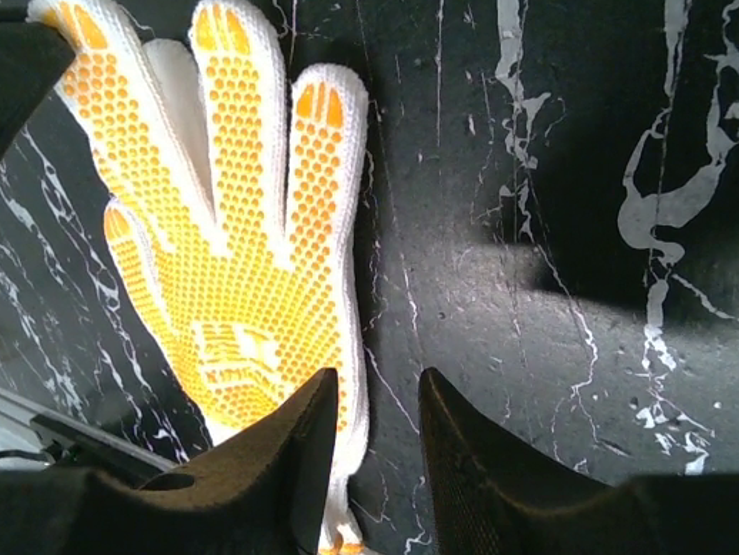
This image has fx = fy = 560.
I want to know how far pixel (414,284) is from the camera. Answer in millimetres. In camera coordinates, pixel (414,284) has a depth of 184 millimetres.
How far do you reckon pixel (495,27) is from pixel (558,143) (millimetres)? Pixel (495,27) and pixel (558,143) are 31 millimetres apart.
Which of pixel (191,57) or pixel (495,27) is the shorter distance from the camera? Between pixel (191,57) and pixel (495,27), the one closer to the camera is pixel (495,27).
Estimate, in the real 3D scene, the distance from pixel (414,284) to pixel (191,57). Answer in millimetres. Measured in 3D, the distance from pixel (414,284) to pixel (191,57) is 106 millimetres.
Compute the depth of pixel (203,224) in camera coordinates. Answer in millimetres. Looking through the camera, pixel (203,224) is about 204 millimetres away.
